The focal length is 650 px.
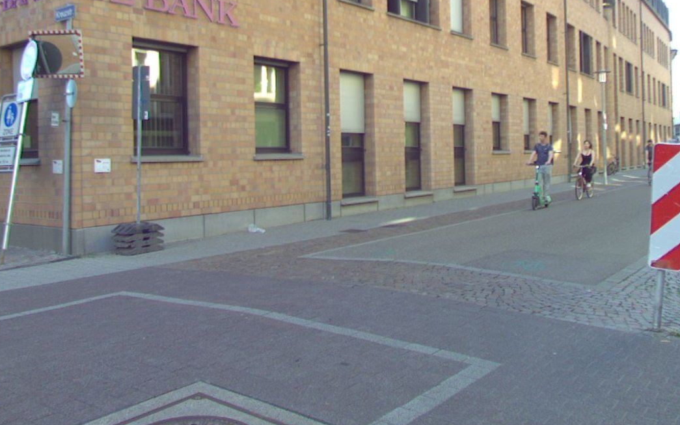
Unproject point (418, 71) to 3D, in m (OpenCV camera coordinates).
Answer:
(2.29, -3.99, 18.67)

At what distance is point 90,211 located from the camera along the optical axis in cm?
1031

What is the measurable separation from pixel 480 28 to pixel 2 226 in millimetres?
16395

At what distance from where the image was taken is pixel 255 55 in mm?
13178

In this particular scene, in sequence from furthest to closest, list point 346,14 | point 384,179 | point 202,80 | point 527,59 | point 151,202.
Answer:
1. point 527,59
2. point 384,179
3. point 346,14
4. point 202,80
5. point 151,202

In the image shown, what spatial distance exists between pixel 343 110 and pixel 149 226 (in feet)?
22.7

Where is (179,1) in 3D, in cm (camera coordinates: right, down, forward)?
(-294, -375, 1149)

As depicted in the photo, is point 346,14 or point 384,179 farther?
point 384,179

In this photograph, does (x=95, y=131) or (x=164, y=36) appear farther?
(x=164, y=36)

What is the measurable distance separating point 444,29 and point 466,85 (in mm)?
2153

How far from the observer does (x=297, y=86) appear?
47.5 ft

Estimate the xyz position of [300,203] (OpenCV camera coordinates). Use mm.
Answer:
(-879, -212, 14515)

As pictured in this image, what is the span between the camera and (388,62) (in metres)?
17.3

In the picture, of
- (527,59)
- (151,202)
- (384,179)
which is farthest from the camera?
(527,59)

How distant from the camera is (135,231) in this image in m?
10.3

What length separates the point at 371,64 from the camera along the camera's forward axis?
54.7 ft

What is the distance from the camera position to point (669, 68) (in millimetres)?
62608

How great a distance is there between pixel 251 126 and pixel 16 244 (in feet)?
15.9

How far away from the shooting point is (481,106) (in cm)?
2207

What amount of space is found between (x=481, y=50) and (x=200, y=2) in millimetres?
12724

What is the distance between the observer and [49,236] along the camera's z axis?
10540mm

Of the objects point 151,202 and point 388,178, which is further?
point 388,178

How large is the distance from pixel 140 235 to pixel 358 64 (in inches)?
314
